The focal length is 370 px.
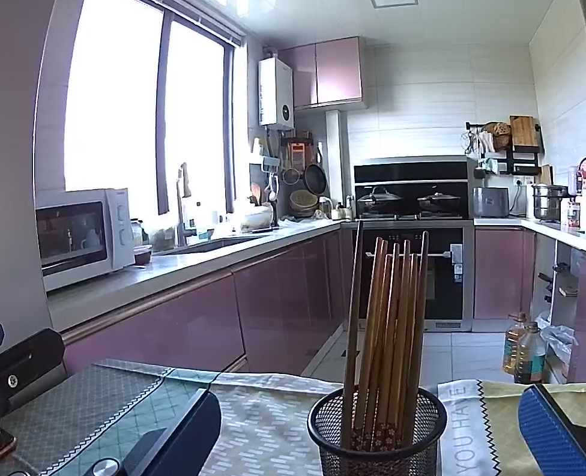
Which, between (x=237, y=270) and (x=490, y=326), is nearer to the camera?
(x=237, y=270)

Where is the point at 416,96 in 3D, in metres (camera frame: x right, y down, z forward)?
(0.949, -1.187, 2.753)

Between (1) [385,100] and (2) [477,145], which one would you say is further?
(1) [385,100]

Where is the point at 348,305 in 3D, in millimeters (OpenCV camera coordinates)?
(399, 486, 2619)

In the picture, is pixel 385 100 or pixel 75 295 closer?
pixel 75 295

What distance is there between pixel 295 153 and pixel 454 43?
1.634 metres

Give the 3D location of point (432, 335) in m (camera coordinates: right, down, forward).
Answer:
(0.943, 0.661, 2.316)

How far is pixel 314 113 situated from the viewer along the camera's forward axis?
3024mm

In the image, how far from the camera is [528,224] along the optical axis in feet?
6.121

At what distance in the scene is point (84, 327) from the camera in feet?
2.249

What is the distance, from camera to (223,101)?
8.271 ft

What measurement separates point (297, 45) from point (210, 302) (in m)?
2.467

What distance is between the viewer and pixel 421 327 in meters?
0.250

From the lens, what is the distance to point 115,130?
158.9 cm

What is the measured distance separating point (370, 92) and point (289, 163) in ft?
2.973

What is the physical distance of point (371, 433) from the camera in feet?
0.740

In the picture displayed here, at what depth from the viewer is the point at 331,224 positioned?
237.5 cm

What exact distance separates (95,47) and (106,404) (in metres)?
1.641

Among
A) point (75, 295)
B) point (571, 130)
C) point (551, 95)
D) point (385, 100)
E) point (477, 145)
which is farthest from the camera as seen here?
point (385, 100)

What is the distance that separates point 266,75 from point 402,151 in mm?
1236

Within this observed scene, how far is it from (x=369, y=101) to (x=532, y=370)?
2385 millimetres

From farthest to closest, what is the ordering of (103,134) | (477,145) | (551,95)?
(477,145)
(551,95)
(103,134)

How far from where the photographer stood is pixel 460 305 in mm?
2290
